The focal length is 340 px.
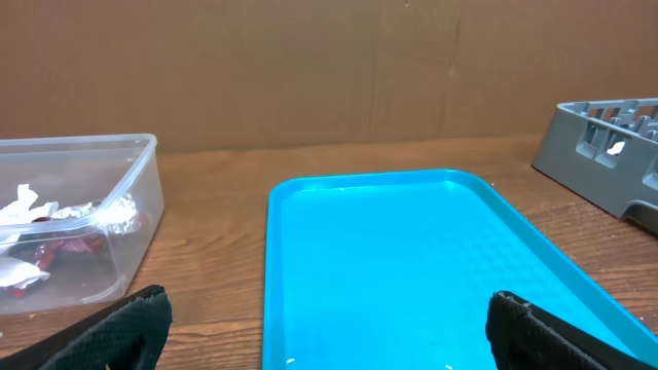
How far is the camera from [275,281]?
0.325 metres

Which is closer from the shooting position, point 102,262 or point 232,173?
point 102,262

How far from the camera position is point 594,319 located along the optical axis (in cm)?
29.1

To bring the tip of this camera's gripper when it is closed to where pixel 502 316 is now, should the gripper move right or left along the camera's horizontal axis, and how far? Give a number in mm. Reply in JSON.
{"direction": "right", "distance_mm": 47}

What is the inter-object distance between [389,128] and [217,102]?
12.35 inches

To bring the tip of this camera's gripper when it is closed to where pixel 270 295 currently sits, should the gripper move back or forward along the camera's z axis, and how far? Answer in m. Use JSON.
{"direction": "forward", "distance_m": 0.207}

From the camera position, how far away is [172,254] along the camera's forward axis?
0.362m

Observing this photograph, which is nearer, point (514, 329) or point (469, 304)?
point (514, 329)

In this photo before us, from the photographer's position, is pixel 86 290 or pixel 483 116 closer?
pixel 86 290

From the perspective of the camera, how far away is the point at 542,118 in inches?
26.89

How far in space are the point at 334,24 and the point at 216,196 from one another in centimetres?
32.7

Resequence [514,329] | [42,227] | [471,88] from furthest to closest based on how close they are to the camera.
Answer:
[471,88]
[42,227]
[514,329]

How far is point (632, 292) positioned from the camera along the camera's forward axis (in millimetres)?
322

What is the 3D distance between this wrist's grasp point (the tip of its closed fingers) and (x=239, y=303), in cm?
23.7

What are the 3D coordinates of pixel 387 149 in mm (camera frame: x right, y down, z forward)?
(104, -67, 615)

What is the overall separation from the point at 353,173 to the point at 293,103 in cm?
16.8

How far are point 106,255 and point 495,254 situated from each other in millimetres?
380

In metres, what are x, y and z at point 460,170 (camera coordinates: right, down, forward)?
(0.213, -0.026, 0.546)

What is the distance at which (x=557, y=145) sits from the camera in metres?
0.509

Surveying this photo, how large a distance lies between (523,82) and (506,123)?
8.3cm

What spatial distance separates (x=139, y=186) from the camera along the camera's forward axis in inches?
13.29

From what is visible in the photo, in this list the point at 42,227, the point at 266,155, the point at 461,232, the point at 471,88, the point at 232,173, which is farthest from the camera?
the point at 471,88

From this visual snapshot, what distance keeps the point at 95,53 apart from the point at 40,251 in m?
0.368

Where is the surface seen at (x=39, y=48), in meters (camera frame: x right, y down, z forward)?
(-0.425, -0.200, 0.483)

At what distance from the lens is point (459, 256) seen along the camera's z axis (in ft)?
1.183

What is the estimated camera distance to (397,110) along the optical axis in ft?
2.040

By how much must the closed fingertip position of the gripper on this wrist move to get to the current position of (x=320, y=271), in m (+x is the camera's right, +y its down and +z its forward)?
(-0.009, 0.053, 0.243)
